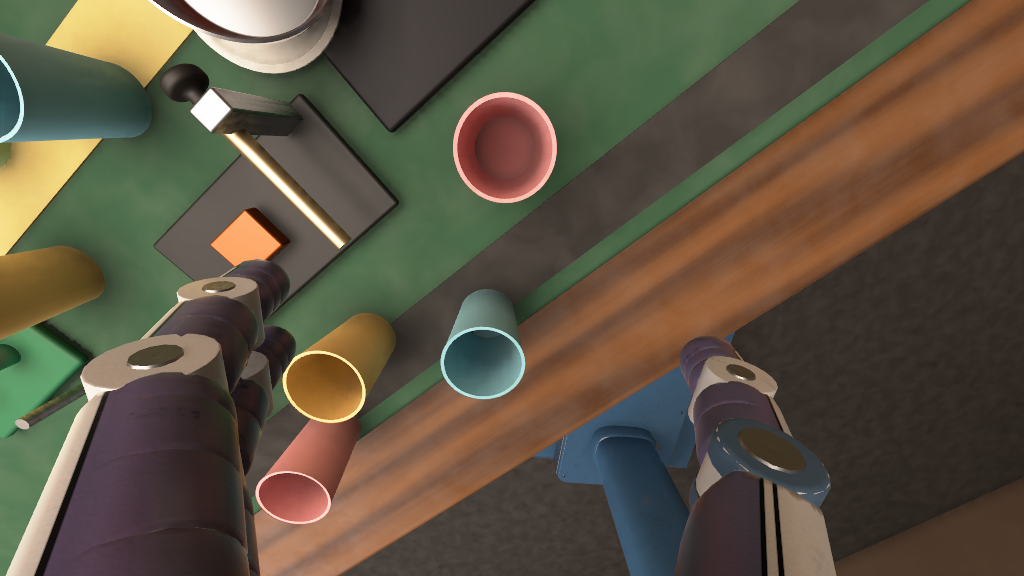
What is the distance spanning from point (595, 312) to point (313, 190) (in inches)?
10.37

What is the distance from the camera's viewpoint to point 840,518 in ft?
5.12

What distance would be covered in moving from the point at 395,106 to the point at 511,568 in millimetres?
1922

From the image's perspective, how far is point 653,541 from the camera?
0.72 metres

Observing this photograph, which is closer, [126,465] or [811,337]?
[126,465]

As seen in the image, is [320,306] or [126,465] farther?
[320,306]

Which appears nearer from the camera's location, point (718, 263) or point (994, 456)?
point (718, 263)

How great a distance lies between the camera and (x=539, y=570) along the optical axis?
163.2 cm

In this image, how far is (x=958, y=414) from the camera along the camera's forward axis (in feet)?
4.51

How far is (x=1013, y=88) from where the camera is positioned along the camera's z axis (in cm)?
29.5

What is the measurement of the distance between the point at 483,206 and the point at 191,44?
23.0cm

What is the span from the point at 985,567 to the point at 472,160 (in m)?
2.42

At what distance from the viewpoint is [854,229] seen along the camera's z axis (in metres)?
0.33

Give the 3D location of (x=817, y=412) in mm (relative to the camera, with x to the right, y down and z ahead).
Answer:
(1116, 455, 1354)

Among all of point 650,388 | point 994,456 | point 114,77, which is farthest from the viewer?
point 994,456

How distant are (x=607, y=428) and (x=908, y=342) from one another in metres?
1.13

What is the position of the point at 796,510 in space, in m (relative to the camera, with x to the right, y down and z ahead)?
(0.048, 0.037, 0.062)

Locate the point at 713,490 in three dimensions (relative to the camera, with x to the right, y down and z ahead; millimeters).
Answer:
(37, 37, 68)

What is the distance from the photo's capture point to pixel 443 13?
0.25 meters

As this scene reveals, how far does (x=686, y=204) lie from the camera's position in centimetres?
31.0

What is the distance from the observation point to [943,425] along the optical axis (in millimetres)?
1391

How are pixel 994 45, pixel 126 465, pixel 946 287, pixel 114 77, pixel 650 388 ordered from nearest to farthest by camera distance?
pixel 126 465
pixel 114 77
pixel 994 45
pixel 650 388
pixel 946 287

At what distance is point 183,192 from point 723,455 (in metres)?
0.39
